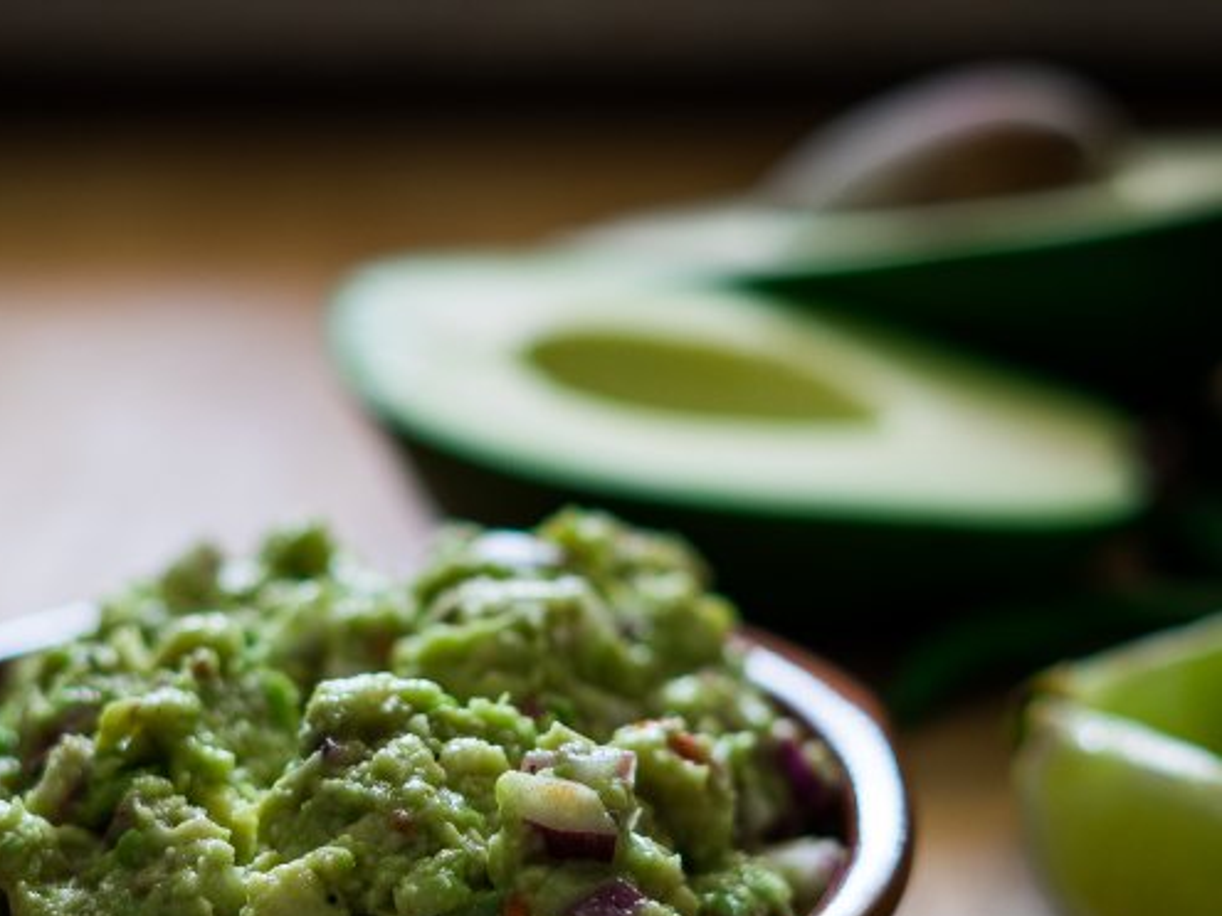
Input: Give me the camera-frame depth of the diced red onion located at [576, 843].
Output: From the lens, the diced red onion located at [576, 843] is about 33.1 cm away.
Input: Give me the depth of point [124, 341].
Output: From the lens, point [124, 341] is about 57.0 cm away.
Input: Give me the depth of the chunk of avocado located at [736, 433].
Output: From the lens, the chunk of avocado located at [736, 433] is about 46.0 cm away.
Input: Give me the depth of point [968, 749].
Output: From the lens, point [968, 749] is about 43.8 cm away.
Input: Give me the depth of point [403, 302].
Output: From the lens, point [403, 302] is about 48.4 cm away.
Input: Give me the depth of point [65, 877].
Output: From the lens, point [65, 877] is about 33.8 cm away.
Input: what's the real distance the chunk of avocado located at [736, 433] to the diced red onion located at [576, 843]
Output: The diced red onion located at [576, 843] lies at a distance from the chunk of avocado located at [736, 433] of about 14.0 cm.
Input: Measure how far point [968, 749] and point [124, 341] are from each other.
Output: The straight-line distance between point [968, 749] and point [124, 341] is 19.0 cm.
